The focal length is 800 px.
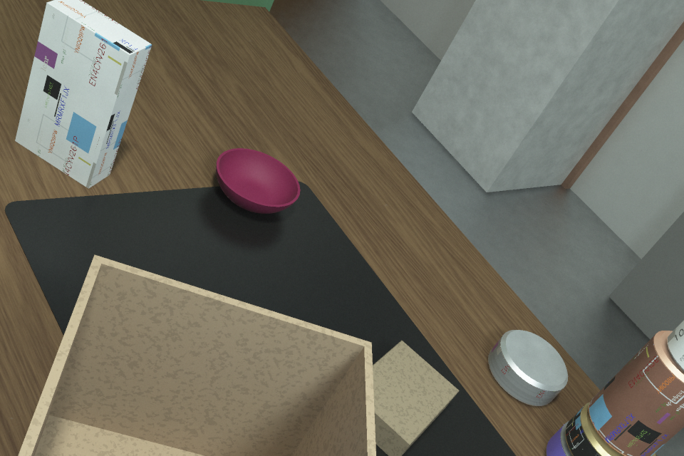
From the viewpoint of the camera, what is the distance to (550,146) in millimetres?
2900

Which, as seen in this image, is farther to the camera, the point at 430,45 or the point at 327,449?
the point at 430,45

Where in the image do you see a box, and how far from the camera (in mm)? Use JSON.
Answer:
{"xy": [80, 90], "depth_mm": 771}

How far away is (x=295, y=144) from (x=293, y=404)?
51.9 cm

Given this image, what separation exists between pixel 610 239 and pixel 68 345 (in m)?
2.831

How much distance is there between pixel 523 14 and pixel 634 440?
218.9cm

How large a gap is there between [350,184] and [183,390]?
19.85 inches

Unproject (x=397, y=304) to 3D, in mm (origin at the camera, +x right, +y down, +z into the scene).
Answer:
(62, 86, 898)

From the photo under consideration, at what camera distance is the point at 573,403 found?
90.1cm

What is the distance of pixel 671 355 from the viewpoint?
0.705 m

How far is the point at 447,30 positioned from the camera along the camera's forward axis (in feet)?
11.863

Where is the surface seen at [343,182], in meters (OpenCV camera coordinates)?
(0.001, -0.059, 1.041)

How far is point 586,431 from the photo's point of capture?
76.6 cm

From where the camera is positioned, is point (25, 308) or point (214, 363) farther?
point (25, 308)

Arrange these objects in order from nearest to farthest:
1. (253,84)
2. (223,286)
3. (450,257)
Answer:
(223,286)
(450,257)
(253,84)

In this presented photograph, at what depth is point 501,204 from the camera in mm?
2868

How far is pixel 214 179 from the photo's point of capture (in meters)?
0.929

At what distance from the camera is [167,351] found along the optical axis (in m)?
0.568
